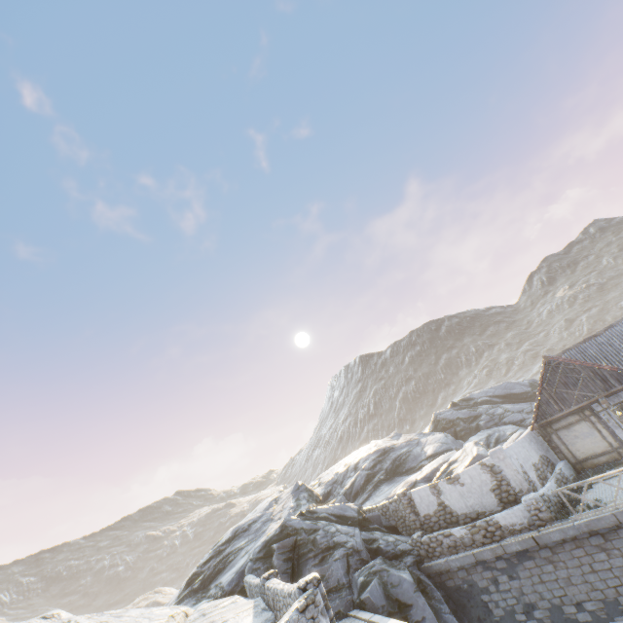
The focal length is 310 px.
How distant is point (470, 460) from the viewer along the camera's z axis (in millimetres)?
20000

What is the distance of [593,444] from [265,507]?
76.0 ft

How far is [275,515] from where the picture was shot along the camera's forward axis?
77.4 ft

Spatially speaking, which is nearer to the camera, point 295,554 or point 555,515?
point 555,515

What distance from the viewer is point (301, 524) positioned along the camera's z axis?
18.4 meters

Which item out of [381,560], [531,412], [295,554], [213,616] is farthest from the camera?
[531,412]

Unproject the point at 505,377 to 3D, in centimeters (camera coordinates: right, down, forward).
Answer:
(4730, 1600, 7588)

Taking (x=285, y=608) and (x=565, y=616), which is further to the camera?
(x=565, y=616)

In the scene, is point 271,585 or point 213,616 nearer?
point 271,585

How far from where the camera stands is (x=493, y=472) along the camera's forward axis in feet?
50.8

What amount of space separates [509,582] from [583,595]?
260 cm

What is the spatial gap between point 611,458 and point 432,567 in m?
10.9

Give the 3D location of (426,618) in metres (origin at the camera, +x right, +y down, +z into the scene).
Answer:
(5.11, 13.61, 13.80)

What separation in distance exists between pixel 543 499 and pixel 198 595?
22.9m

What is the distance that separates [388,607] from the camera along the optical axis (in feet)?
46.1

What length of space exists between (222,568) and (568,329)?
87933mm

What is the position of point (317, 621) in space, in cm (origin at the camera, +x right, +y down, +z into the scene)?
(17, 813, 817)

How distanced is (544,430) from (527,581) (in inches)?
315

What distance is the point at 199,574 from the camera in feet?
77.5

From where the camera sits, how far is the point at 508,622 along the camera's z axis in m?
13.3

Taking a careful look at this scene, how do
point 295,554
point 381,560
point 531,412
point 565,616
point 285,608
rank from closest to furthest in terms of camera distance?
point 285,608 < point 565,616 < point 381,560 < point 295,554 < point 531,412

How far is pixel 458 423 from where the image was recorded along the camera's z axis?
35.3 metres

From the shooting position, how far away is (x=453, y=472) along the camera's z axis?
21.2m
